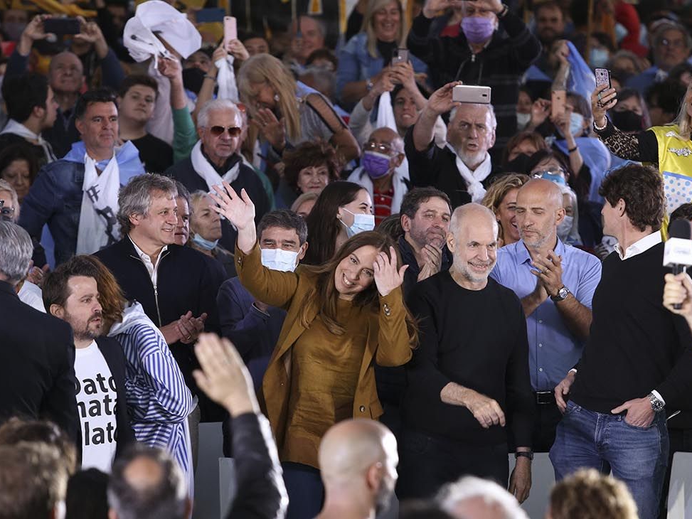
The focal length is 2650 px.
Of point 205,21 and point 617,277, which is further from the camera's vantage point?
point 205,21

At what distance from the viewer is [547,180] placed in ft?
41.9

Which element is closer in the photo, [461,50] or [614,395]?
[614,395]

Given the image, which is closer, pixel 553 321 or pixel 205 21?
pixel 553 321

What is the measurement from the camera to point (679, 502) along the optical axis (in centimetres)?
1110

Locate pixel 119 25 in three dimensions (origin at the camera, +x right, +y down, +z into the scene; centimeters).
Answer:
(-181, -187, 2122)

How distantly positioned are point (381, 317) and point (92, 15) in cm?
1097

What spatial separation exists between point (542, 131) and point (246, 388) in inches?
440

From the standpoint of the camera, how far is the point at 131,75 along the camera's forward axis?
54.1 ft

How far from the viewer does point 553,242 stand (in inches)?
499

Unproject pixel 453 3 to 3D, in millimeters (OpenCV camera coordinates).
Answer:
(683, -1627, 16842)

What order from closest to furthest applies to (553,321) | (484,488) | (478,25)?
(484,488), (553,321), (478,25)

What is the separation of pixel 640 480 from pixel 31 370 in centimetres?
262

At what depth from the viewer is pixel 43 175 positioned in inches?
570

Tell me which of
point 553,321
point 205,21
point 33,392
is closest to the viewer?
point 33,392

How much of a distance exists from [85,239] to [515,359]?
3.70 m

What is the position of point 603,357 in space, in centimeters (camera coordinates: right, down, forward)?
(106, 40, 1088)

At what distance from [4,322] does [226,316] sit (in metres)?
3.17

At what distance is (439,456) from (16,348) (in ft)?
7.20

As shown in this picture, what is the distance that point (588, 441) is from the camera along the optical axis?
1097cm

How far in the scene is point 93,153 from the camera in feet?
48.8

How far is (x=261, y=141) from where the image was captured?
1752cm

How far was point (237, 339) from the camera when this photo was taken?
12.1m
